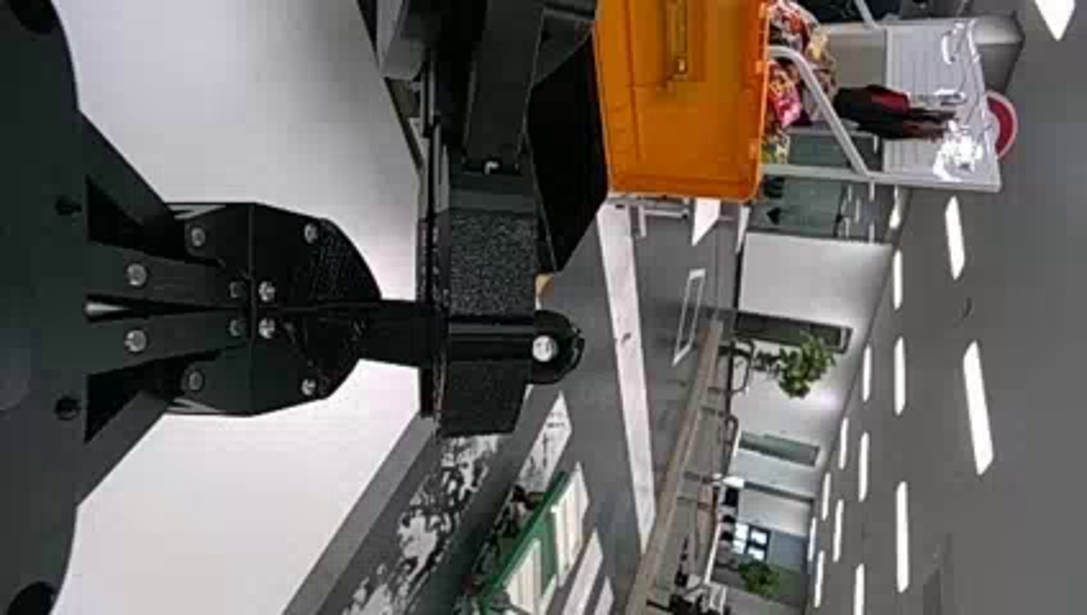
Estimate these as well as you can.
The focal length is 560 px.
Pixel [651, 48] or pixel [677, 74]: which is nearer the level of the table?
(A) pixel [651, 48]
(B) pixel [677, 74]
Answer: A
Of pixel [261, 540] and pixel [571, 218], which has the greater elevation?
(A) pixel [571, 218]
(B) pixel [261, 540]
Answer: A
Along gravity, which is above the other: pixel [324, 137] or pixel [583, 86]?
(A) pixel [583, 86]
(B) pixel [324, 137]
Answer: A
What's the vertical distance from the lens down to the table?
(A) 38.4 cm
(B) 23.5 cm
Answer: A
